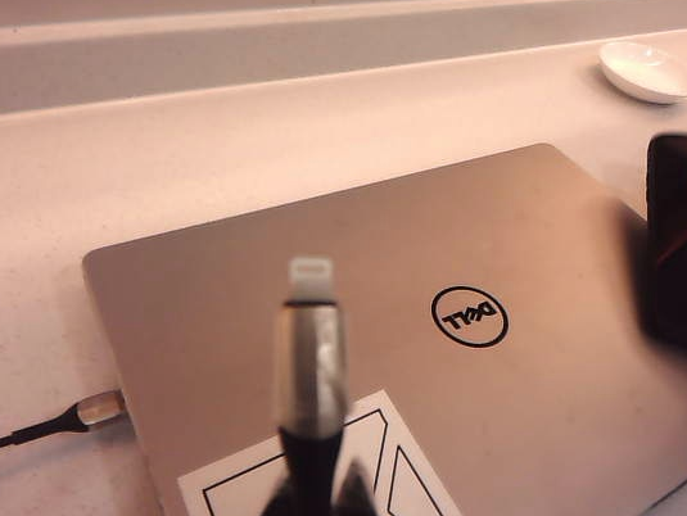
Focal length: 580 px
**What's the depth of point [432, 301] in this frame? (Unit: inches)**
12 inches

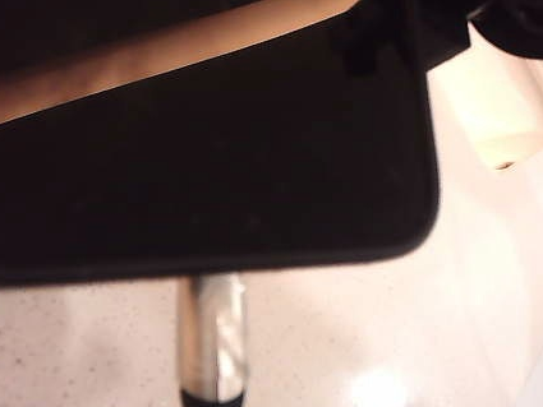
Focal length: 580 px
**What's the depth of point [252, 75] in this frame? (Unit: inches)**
3 inches

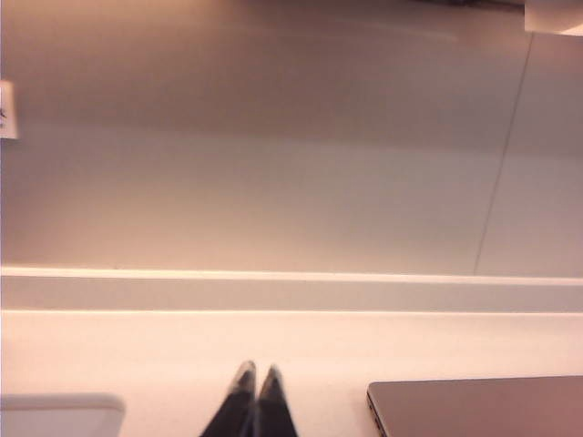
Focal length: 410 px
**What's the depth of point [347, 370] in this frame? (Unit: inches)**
18 inches

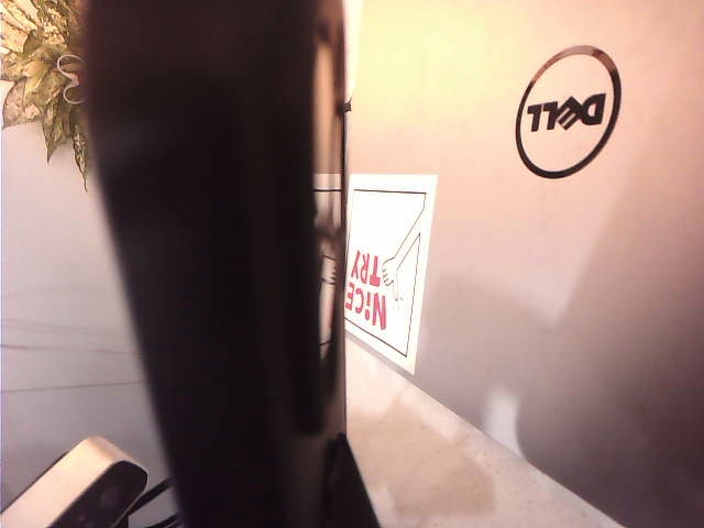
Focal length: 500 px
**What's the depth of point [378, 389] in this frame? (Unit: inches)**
12 inches

